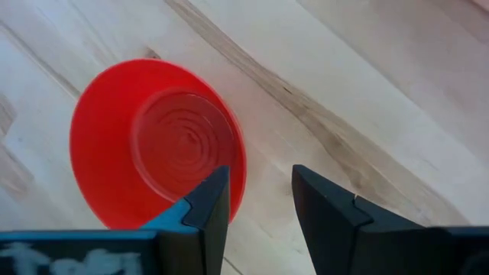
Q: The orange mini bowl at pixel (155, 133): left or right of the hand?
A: Left
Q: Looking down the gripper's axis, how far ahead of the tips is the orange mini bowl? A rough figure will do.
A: 9 cm
